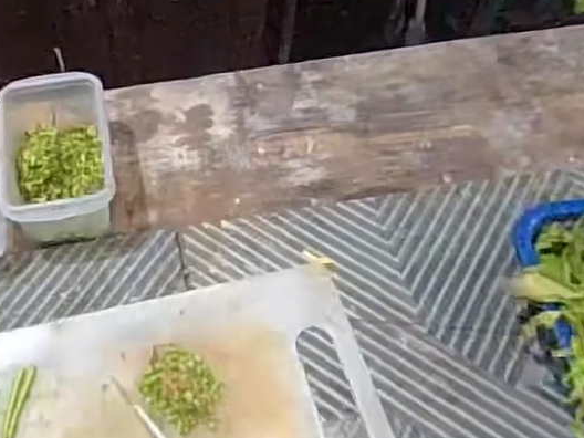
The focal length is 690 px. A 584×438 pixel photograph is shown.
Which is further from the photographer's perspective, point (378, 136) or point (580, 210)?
point (378, 136)

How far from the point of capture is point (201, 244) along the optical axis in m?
0.685

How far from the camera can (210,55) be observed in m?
1.335

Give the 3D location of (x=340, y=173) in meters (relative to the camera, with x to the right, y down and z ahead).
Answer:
(0.046, -0.051, 0.749)

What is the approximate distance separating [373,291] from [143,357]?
22.2cm

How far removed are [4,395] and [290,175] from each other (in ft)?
1.159

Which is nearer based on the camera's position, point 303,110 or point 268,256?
point 268,256

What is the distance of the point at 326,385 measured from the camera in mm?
636

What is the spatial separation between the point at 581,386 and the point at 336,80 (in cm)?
39.4

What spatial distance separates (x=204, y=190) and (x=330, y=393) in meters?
0.232

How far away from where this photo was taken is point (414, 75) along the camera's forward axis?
2.675ft

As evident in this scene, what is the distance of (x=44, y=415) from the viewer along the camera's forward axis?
0.587m

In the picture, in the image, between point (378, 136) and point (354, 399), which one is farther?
point (378, 136)

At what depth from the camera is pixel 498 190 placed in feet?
2.460

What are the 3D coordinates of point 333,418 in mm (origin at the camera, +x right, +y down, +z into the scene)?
(28, 163, 624)

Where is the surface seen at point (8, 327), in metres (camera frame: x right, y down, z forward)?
(-0.265, 0.102, 0.624)

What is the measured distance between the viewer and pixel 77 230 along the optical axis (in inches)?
26.22

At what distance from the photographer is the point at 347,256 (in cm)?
69.9

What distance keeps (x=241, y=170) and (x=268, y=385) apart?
8.93 inches

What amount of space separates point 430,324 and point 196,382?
0.717 feet

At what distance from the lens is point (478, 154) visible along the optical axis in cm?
77.4
